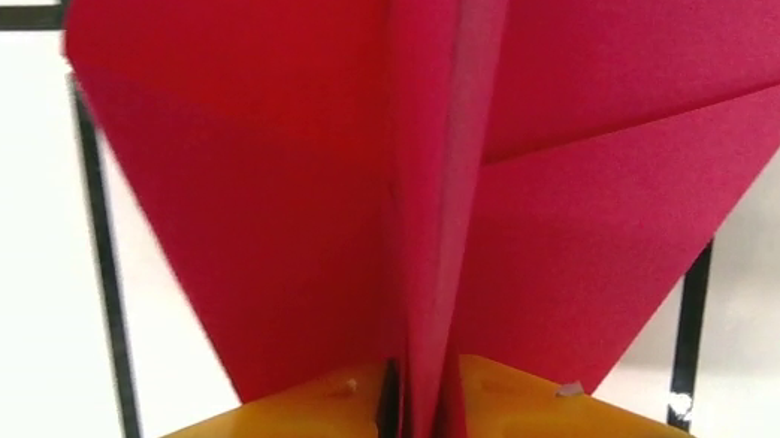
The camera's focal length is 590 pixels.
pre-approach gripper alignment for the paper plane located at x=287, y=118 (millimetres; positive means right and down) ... -17, -45
